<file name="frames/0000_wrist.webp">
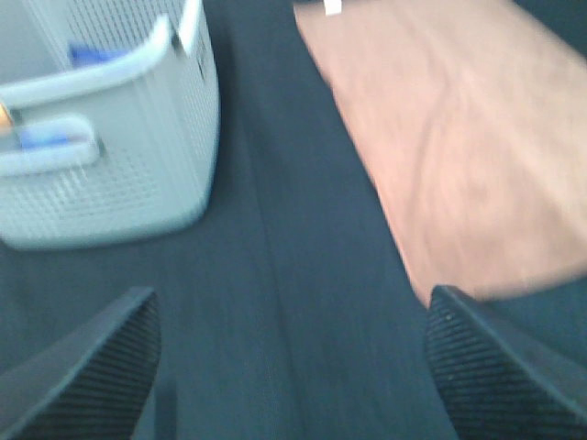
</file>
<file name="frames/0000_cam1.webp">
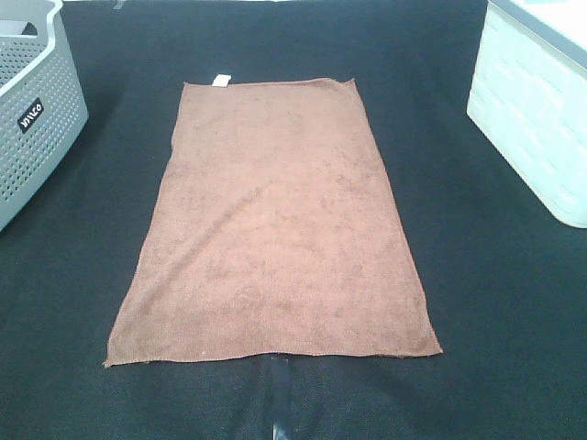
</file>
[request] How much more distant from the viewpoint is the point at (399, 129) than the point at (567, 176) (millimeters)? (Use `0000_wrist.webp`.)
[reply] 74 mm.
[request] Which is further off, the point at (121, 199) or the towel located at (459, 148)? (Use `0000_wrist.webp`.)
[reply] The towel located at (459, 148).
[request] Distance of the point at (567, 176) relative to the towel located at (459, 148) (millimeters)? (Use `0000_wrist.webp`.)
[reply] 110 mm.
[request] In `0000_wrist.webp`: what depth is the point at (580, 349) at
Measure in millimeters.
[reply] 356 mm.
